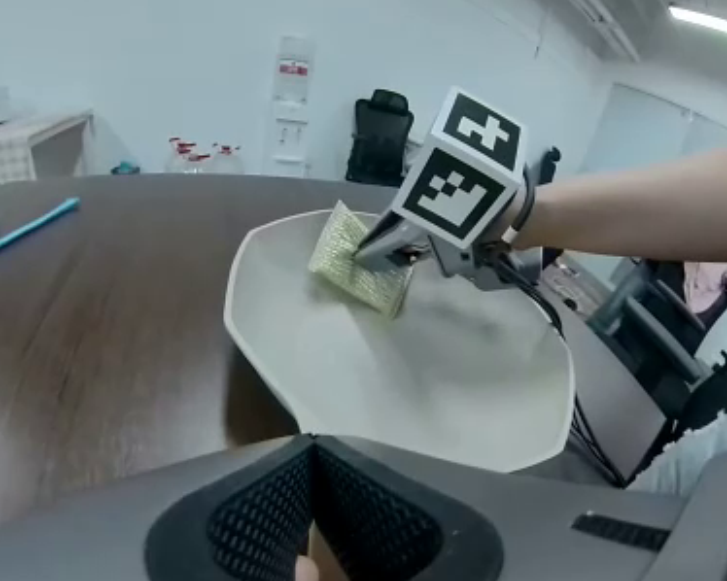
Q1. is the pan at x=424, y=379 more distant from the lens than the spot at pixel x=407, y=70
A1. Nope.

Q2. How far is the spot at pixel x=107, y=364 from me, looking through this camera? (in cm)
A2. 19.7

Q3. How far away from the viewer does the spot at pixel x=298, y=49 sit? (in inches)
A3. 73.6

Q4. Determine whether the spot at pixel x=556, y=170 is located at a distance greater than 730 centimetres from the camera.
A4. Nope.

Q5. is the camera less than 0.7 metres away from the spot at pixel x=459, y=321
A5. Yep.

